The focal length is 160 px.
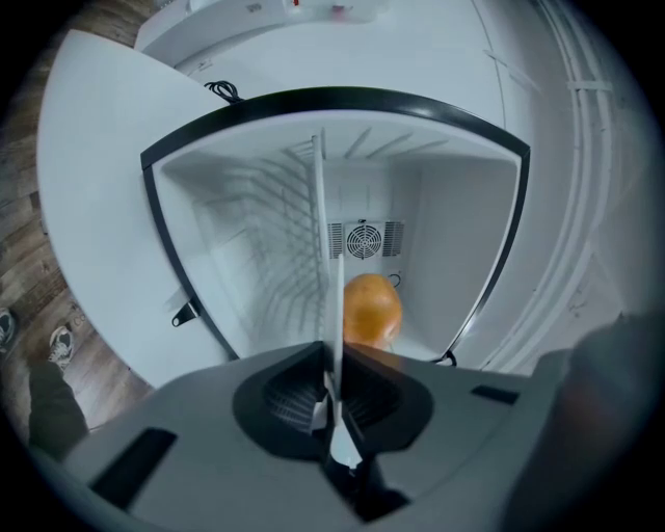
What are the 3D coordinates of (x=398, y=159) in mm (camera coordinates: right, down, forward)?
(120, -191, 237)

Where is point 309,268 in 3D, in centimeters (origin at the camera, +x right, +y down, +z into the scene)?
(-5.6, 0.8, 39.1)

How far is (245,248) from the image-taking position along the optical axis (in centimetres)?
29.4

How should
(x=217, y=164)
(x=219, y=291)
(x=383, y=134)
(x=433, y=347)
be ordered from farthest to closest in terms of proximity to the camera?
(x=433, y=347)
(x=219, y=291)
(x=217, y=164)
(x=383, y=134)

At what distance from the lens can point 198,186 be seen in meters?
0.156

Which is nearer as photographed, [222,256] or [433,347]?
[222,256]

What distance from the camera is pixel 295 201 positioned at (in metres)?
0.310

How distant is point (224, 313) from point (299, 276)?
0.693 ft

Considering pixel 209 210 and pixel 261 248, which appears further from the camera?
pixel 261 248

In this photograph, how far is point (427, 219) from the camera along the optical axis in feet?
0.978

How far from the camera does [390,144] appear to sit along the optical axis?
153 millimetres

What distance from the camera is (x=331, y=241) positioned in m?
0.357

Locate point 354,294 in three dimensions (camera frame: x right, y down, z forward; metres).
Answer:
(0.024, 0.030, 0.160)

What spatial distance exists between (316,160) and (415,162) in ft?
0.736

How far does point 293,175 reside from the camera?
0.283m

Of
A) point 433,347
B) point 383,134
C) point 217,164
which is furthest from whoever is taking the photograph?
point 433,347

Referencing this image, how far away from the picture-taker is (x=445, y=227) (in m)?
0.249

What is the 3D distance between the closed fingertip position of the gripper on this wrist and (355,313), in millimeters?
48

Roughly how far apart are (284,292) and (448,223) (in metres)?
0.419

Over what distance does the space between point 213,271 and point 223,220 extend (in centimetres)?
8.5

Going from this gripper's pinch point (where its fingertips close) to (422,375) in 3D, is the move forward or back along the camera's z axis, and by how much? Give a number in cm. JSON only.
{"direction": "back", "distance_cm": 5.4}

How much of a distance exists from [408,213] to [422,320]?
0.829 feet

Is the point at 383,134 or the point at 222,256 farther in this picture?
the point at 222,256

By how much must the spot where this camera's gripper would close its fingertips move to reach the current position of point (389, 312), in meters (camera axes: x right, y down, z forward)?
(0.051, -0.005, 0.042)

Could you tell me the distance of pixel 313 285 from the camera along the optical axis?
41.7 cm

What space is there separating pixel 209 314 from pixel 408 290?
439mm

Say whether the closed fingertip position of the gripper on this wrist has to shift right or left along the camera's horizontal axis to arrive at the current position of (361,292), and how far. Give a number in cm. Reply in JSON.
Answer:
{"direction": "right", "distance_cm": 2.3}
